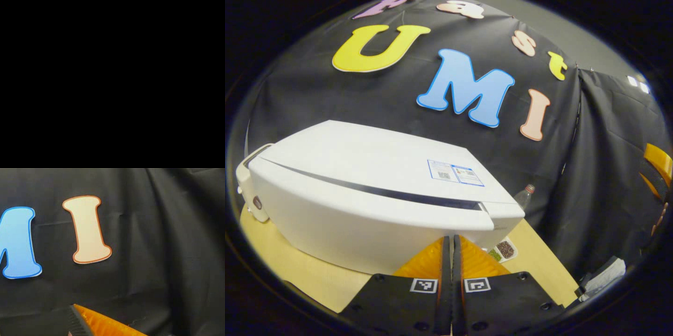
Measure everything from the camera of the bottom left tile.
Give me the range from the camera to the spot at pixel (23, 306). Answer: 59.2 centimetres from the camera.
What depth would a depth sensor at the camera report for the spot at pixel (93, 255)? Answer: Estimated at 72.5 centimetres.
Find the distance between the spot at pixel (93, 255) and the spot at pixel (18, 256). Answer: Somewhere around 28.8 centimetres.
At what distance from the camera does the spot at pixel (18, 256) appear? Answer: The spot at pixel (18, 256) sits about 58.2 centimetres away.
